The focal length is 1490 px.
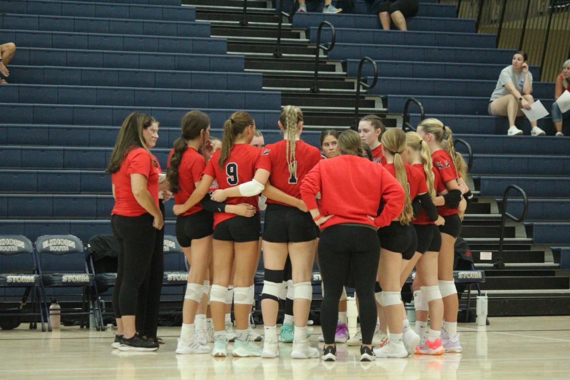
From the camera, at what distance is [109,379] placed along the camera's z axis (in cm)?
801

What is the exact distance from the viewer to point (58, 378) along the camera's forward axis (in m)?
8.10

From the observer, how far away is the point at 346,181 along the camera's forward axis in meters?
9.01

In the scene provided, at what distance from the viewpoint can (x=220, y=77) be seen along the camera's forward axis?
19000mm

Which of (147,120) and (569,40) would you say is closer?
(147,120)

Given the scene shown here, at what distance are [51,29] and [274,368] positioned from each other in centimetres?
1169

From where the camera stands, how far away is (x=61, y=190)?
1585 cm

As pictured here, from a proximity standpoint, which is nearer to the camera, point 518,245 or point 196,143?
point 196,143

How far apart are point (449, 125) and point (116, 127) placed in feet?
14.9

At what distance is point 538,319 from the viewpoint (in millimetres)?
14875

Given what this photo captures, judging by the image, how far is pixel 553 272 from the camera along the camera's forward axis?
54.1ft

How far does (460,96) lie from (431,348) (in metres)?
11.0

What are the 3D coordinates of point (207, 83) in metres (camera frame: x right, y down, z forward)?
(-0.98, -1.35, 18.97)

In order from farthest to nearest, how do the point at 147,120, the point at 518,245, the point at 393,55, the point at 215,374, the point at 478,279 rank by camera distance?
the point at 393,55 → the point at 518,245 → the point at 478,279 → the point at 147,120 → the point at 215,374

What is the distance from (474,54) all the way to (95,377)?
47.9ft

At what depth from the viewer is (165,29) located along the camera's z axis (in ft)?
66.7

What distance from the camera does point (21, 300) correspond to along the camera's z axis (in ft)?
46.9

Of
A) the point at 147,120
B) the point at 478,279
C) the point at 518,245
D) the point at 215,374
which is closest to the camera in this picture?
the point at 215,374

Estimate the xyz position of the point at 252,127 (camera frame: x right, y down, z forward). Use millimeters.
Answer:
(-210, -403, 9648)

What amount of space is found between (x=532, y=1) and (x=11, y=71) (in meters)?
9.34

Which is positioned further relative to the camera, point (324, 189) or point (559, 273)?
point (559, 273)

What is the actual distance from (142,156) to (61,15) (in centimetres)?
1083

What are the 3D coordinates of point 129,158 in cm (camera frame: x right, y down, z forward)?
(-101, -20, 969)
